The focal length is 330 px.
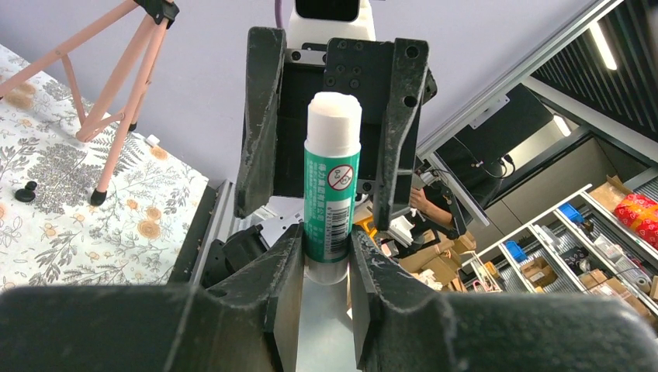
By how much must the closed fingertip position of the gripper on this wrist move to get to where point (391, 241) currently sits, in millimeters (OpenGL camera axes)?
(300, -236, -1488)

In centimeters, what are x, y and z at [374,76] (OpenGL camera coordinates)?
(2.5, 6.6, -19.4)

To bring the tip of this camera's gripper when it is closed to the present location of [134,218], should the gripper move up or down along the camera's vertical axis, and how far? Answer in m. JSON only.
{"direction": "down", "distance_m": 0.033}

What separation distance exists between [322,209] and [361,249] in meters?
0.021

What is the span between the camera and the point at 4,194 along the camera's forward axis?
44.9 cm

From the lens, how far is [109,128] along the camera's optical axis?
0.668 meters

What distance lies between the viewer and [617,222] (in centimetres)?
323.1

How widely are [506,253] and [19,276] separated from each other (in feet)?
14.424

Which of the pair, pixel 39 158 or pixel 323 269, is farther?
pixel 39 158

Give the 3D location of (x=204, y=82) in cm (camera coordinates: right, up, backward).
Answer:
(-27.2, 23.1, -71.6)

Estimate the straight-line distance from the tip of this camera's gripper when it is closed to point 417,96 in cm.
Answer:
9.2

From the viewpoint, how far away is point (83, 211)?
0.515 metres

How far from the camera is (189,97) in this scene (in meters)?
0.731

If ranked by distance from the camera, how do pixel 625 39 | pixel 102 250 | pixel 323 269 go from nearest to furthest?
1. pixel 323 269
2. pixel 102 250
3. pixel 625 39

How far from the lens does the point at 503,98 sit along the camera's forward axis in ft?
2.872

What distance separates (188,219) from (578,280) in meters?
3.813

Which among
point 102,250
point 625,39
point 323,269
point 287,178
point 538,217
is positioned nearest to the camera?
point 323,269

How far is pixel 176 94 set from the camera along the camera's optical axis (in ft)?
2.375

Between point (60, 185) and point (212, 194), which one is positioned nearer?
point (60, 185)

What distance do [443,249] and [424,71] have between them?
10.227 ft

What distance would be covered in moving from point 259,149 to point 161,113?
699 mm

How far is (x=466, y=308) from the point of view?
3.2cm

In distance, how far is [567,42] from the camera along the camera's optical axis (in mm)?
705

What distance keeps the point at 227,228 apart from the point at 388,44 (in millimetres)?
625

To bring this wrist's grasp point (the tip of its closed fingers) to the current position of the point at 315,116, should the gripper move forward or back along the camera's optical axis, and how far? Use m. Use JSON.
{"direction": "back", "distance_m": 0.044}

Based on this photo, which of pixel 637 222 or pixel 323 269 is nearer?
pixel 323 269

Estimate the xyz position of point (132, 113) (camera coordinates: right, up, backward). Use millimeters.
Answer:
(-299, 115, -499)
